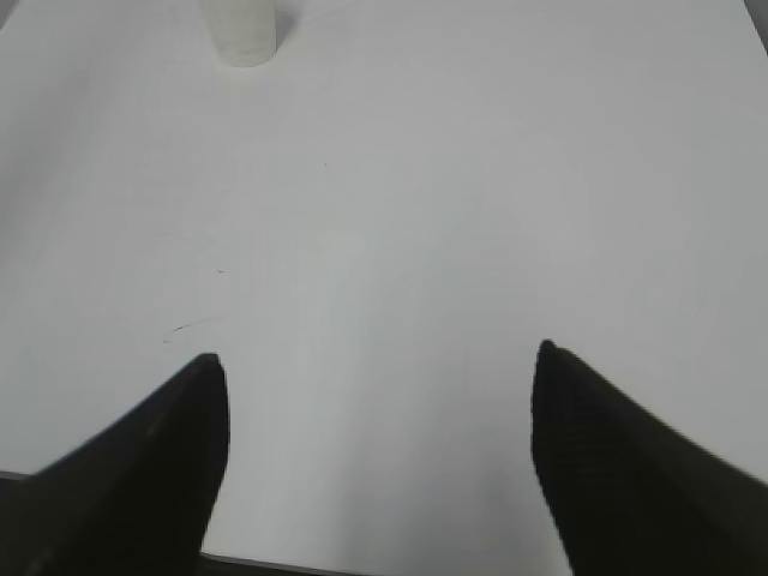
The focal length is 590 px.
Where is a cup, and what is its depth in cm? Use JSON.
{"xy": [243, 30], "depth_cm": 47.8}
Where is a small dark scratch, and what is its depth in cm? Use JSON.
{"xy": [192, 325], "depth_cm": 35.3}
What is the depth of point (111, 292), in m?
0.366
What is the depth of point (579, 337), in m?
0.352
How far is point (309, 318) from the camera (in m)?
0.357
